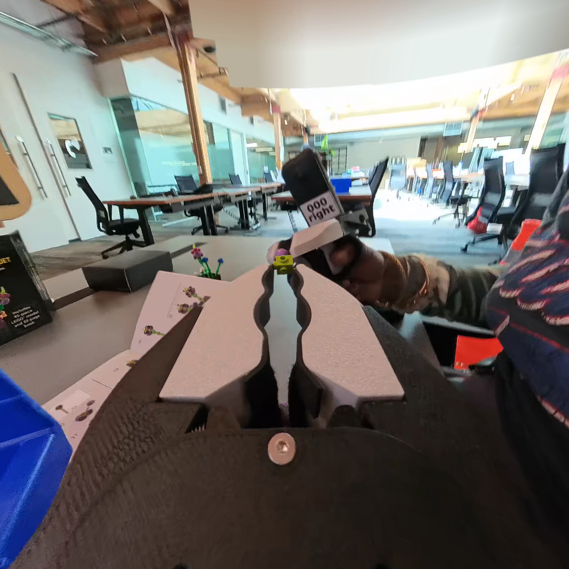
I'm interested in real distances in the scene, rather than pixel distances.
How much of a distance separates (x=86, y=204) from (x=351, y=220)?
5.699m

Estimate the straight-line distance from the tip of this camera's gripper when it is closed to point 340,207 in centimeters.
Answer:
16.9

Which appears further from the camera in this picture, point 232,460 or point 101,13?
point 101,13

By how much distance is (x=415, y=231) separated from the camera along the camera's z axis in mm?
3779

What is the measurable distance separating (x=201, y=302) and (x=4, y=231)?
16.501 ft

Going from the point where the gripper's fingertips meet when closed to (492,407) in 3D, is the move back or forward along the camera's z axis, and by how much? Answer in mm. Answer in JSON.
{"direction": "forward", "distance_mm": 59}

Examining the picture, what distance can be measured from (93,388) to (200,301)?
12.9cm

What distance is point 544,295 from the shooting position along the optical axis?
17.7cm

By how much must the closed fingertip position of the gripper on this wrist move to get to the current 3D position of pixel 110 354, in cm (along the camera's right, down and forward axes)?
(-20.7, 9.3, 14.2)

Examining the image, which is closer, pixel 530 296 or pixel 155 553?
pixel 155 553

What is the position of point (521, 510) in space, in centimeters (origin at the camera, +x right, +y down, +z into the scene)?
(14.0, 13.3, 14.0)

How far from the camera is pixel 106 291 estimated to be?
46.1cm

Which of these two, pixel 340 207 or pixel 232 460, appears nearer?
pixel 232 460

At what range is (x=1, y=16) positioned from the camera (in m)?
2.937

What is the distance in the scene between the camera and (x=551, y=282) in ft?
0.571

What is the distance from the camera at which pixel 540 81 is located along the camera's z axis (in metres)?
4.499

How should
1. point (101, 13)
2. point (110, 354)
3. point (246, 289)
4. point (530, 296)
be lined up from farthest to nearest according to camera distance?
point (101, 13), point (110, 354), point (530, 296), point (246, 289)

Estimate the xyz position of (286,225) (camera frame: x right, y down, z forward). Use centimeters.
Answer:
(3.2, -113.6, 463.2)

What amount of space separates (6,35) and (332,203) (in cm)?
580.6

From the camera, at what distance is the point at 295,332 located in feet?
1.009

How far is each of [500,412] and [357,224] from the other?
195 millimetres

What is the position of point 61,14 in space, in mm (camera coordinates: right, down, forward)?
(-3332, -4038, 3572)

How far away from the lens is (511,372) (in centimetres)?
20.9

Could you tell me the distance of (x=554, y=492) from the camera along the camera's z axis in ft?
0.466

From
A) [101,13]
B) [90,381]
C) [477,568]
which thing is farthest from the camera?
[101,13]

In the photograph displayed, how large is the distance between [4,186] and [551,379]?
714mm

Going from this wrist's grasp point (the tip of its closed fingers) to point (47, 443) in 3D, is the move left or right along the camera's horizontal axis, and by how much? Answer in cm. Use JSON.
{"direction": "left", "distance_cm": 13.5}
